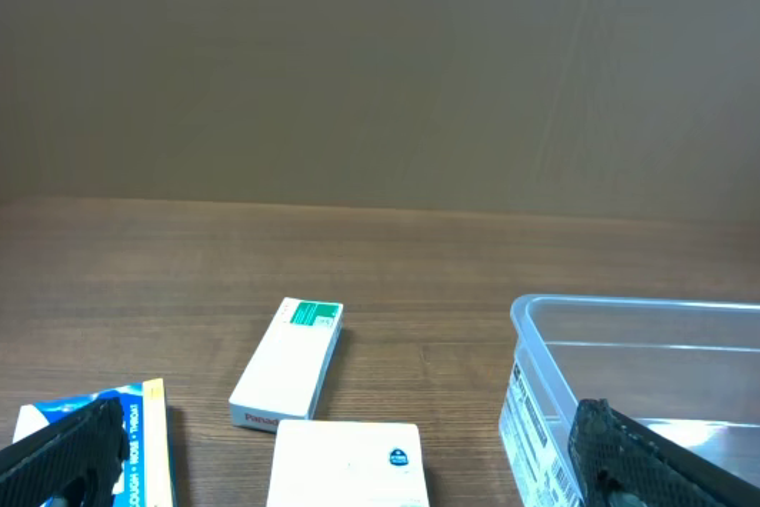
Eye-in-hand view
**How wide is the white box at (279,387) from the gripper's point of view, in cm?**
roughly 5.3 cm

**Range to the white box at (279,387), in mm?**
roughly 300 mm

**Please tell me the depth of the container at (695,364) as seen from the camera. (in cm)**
roughly 29.7 cm

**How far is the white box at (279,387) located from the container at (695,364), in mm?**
roughly 269 mm

